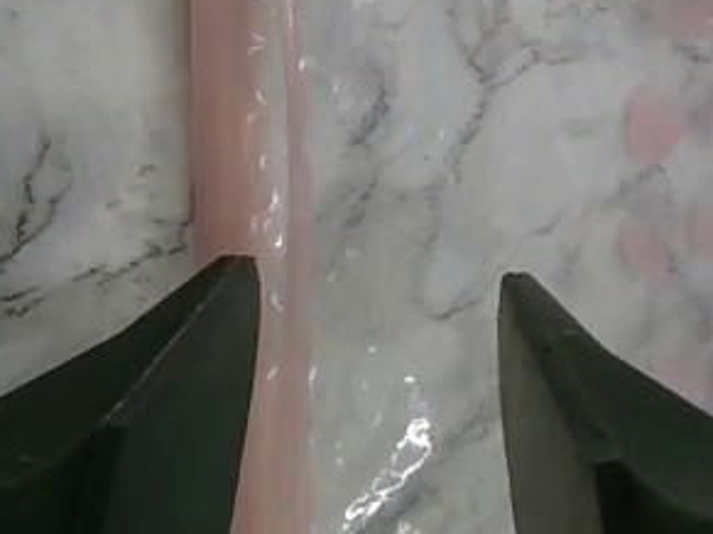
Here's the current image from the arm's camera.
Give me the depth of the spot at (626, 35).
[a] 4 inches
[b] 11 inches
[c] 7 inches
b
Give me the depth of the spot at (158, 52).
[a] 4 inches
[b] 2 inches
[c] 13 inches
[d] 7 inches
d
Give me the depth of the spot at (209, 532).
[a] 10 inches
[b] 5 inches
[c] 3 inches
b
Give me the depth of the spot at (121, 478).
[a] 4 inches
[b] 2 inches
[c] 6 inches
a
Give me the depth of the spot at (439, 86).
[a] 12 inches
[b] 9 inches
b
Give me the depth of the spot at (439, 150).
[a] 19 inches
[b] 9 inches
b
